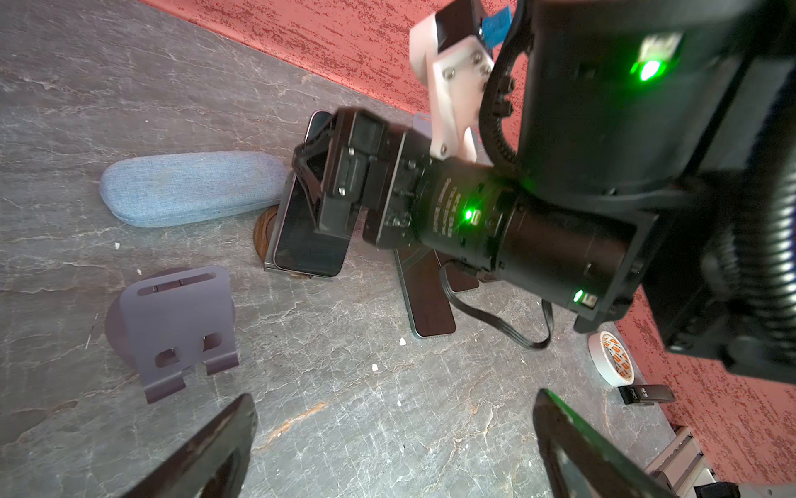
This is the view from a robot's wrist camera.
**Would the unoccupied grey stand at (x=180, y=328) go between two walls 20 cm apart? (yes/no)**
yes

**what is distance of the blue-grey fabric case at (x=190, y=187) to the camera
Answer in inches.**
10.6 in

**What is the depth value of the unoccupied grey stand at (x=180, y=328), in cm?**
19.7 cm

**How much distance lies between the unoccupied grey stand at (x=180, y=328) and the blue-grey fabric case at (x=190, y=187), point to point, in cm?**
13.7 cm

